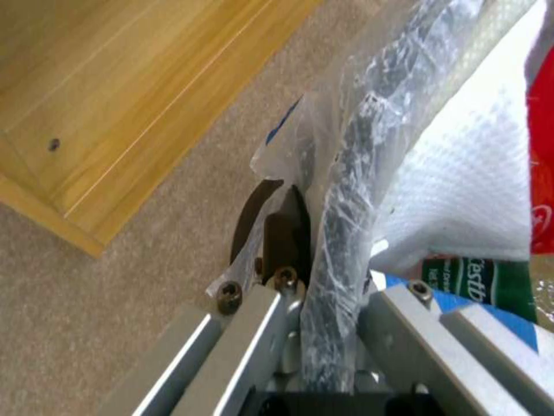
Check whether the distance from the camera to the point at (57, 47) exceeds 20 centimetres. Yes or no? yes
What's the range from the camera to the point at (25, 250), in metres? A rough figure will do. approximately 0.37 metres
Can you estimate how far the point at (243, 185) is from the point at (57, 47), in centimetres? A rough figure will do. approximately 27 centimetres
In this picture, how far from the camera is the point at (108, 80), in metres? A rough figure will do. approximately 0.35 metres
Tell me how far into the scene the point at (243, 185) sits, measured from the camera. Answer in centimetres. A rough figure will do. approximately 41 centimetres
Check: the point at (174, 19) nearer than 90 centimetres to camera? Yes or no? yes
